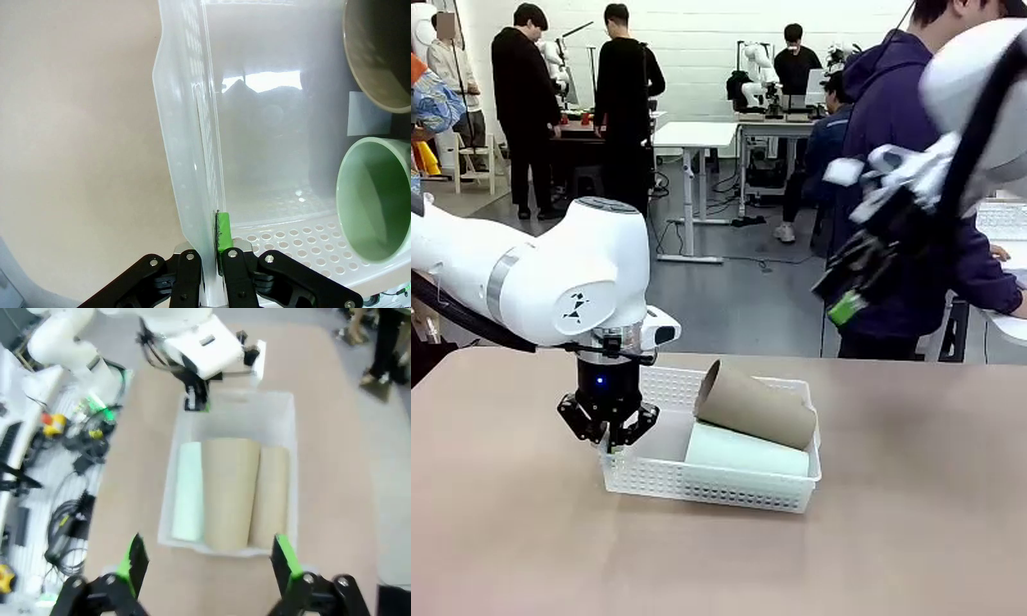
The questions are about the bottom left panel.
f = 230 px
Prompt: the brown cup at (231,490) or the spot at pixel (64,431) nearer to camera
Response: the brown cup at (231,490)

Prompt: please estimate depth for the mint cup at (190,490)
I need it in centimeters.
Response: 36.0cm

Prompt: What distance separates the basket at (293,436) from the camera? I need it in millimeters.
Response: 368mm

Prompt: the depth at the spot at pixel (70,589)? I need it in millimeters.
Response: 78mm

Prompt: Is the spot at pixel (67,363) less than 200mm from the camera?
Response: no

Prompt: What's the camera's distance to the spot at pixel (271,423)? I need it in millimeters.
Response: 482mm

